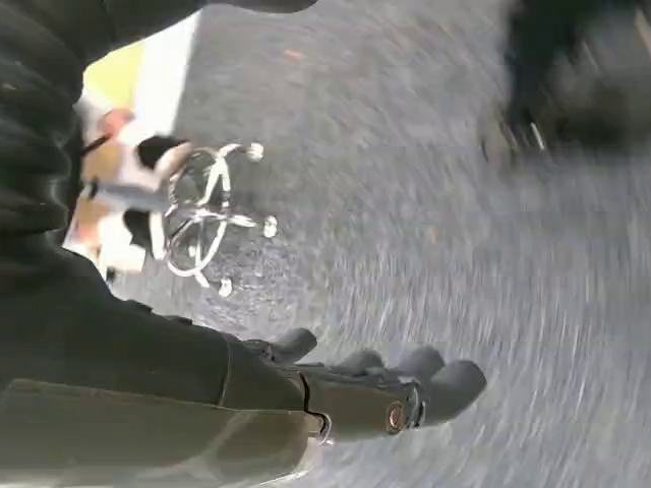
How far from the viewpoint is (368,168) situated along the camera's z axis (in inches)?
34.36

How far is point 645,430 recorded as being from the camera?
479 mm

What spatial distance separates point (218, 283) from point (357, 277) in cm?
47.8

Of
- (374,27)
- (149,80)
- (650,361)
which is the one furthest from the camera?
(149,80)

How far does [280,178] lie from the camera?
1075 mm

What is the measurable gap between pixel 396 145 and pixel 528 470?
0.58 meters

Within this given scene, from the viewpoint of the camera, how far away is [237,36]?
1339 millimetres

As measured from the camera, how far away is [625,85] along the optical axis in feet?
1.81

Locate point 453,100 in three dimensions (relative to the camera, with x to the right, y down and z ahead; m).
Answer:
(0.225, -0.253, 0.756)

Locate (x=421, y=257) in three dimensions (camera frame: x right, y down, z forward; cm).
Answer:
(16.7, 2.4, 74.8)

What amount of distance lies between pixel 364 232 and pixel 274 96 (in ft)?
1.68

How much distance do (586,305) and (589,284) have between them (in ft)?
0.09

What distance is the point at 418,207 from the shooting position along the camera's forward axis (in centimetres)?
77.1

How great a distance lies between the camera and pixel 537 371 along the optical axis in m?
0.58

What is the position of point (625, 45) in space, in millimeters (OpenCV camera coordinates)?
(409, -272, 563)

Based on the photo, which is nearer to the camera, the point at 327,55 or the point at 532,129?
the point at 532,129

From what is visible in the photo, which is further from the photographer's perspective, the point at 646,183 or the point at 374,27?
the point at 374,27

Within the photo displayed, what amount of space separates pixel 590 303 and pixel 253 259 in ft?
2.48

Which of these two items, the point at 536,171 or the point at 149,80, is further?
the point at 149,80

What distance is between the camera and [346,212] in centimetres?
89.7

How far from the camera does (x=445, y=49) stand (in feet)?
2.59

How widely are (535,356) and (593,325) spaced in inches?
3.46

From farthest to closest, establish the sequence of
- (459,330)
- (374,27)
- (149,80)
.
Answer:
1. (149,80)
2. (374,27)
3. (459,330)
